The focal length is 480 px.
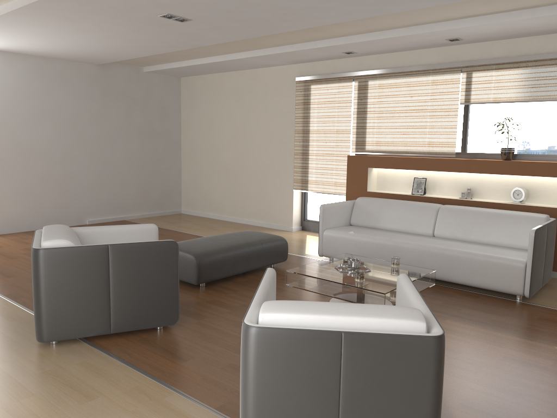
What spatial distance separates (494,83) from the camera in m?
5.36

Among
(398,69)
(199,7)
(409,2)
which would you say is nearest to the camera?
(409,2)

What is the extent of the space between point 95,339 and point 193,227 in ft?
14.6

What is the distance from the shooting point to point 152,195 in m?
8.63

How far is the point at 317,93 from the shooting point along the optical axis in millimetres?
6901

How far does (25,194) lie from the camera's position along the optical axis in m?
6.97

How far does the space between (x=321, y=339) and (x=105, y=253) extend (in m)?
1.90

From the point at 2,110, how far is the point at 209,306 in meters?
4.71

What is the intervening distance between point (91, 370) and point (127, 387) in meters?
0.33

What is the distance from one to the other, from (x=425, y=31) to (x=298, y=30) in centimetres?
136

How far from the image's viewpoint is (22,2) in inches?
170

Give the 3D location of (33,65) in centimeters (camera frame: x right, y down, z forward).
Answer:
(-349, -205, 688)

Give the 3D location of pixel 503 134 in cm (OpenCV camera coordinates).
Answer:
(261, -86, 560)

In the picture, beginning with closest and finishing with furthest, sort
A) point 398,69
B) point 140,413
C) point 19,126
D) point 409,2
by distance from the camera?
point 140,413 < point 409,2 < point 398,69 < point 19,126

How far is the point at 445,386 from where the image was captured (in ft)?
8.86

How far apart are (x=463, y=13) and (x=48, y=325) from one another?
4.40 metres

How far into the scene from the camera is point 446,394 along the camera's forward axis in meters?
2.61

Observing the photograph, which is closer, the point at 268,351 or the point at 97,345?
the point at 268,351

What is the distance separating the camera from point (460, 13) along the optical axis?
4.59 metres

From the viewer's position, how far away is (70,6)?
14.2 ft

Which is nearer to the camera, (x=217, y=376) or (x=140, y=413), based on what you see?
(x=140, y=413)

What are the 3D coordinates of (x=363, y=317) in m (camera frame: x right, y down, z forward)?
(0.31, 0.40, 1.79)

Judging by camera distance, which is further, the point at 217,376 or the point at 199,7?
the point at 199,7
